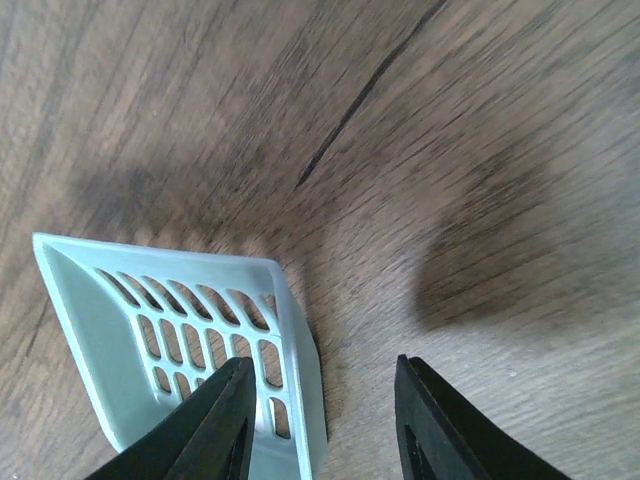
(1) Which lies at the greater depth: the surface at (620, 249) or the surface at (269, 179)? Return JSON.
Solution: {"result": "surface at (269, 179)"}
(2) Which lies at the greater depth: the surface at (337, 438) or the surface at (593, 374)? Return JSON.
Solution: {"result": "surface at (337, 438)"}
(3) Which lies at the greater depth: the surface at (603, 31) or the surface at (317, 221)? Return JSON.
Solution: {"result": "surface at (317, 221)"}
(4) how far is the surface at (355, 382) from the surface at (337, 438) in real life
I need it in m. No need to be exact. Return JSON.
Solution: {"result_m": 0.03}
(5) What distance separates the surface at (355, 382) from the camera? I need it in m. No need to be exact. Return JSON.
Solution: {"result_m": 0.12}
